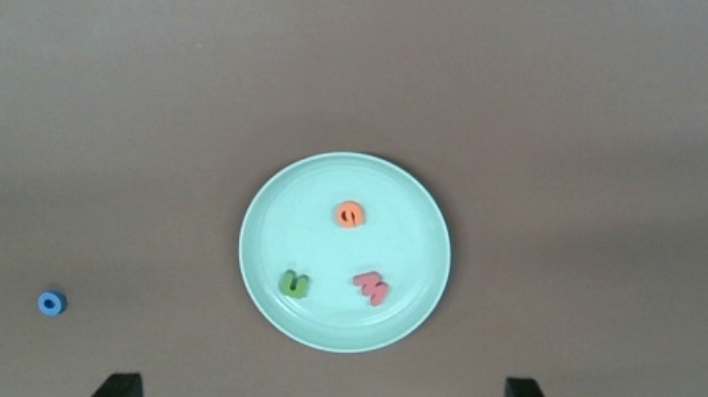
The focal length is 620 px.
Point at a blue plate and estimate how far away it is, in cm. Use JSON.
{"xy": [293, 233], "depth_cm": 59.2}
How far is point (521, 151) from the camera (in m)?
0.565
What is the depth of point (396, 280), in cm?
59.5
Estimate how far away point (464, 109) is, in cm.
56.1
